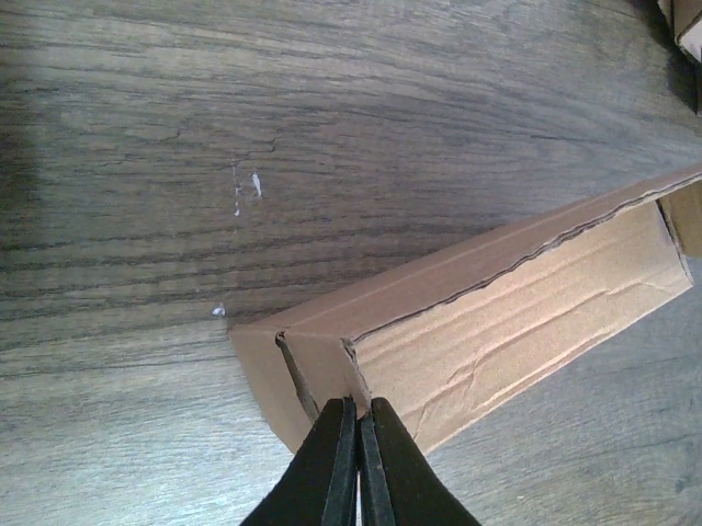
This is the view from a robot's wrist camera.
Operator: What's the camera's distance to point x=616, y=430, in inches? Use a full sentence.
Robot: The camera sees point x=616, y=430 at a depth of 12 in.
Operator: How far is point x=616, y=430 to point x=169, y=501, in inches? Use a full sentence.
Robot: The distance from point x=616, y=430 to point x=169, y=501 is 11 in.
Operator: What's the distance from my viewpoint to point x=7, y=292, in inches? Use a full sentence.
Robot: The distance from the camera to point x=7, y=292 is 7 in.
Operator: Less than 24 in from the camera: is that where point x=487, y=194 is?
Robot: Yes.
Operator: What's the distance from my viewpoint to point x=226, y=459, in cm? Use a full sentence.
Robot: Point x=226, y=459 is at a depth of 19 cm.
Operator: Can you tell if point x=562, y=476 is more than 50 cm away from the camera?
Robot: No.
